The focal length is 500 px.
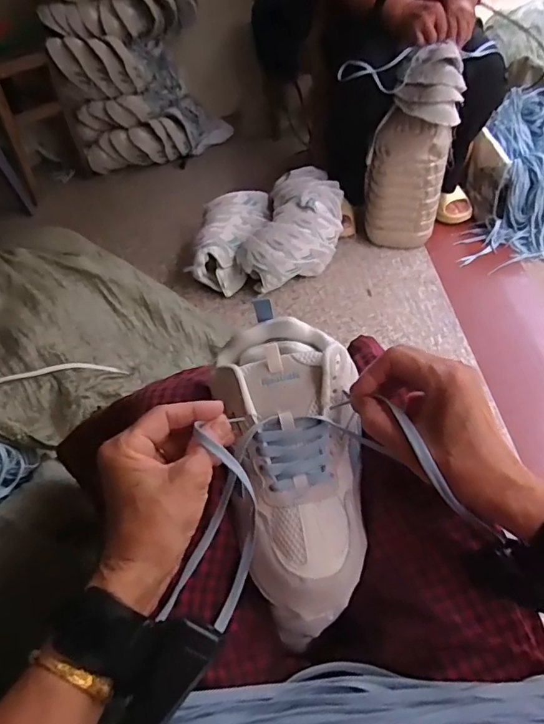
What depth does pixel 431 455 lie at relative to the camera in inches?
13.07

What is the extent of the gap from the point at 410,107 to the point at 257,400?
91.0cm

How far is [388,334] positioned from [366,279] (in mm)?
202

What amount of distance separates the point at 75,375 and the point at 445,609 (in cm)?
57.3

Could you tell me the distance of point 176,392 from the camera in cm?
44.6

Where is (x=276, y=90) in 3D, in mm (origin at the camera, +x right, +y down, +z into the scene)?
(17, -962, 1751)

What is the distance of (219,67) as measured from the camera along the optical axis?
1.842 metres

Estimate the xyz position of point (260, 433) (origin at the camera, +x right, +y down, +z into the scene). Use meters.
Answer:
(-0.009, 0.056, 0.390)

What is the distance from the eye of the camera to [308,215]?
46.44 inches

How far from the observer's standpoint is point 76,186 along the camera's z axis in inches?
67.43

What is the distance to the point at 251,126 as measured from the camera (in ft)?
6.024

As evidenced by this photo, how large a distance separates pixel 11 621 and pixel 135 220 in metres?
1.217

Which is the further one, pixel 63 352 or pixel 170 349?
pixel 170 349

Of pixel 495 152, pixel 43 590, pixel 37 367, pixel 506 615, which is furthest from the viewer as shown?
pixel 495 152

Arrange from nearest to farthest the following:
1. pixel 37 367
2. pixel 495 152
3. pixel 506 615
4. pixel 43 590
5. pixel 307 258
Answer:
pixel 506 615, pixel 43 590, pixel 37 367, pixel 307 258, pixel 495 152

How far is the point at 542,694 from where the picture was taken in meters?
0.335

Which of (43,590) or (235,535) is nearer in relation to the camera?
(235,535)

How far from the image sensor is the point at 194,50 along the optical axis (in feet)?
5.941

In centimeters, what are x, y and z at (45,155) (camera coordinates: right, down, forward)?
(-83.1, -76.0, 182.3)

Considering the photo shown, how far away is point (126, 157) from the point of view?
1690 millimetres

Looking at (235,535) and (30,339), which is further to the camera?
(30,339)

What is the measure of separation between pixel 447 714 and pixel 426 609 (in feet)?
0.198

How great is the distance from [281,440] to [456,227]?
117.0cm
